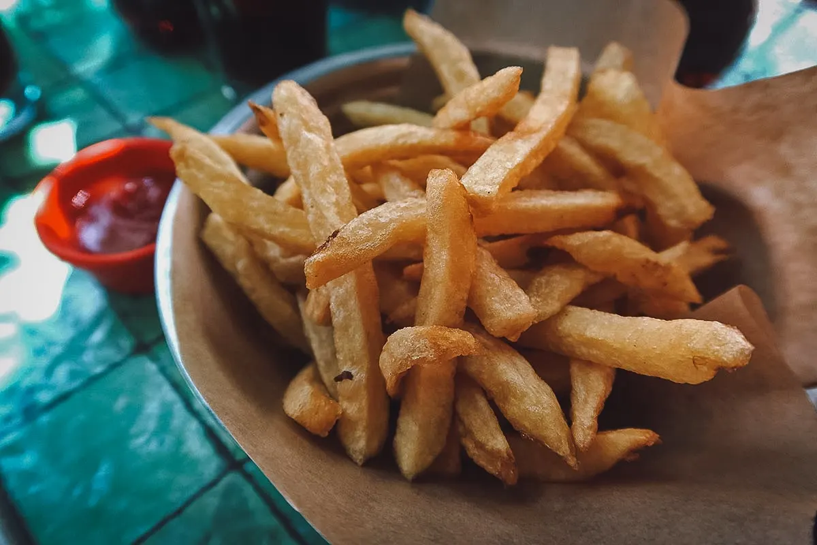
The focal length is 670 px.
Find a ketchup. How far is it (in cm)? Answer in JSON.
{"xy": [119, 214], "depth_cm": 24.6}
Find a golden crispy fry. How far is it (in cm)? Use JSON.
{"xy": [344, 290], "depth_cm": 16.5}
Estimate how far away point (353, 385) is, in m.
0.16
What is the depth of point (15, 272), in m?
0.26
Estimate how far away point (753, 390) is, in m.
0.17
